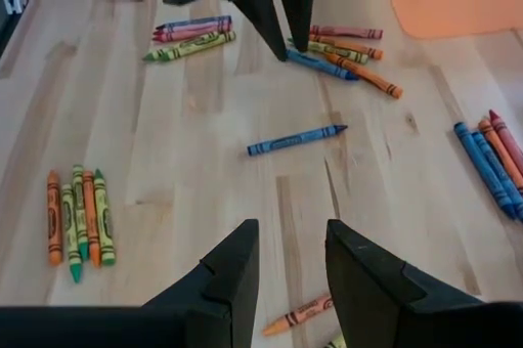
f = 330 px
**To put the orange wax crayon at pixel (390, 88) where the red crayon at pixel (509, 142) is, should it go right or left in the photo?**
right

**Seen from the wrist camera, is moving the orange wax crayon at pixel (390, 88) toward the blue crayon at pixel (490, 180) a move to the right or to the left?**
right

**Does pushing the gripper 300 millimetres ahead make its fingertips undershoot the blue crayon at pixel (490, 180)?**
no

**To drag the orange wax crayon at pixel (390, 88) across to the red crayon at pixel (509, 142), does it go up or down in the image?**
down

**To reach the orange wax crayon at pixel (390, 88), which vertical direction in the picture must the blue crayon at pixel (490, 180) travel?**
up

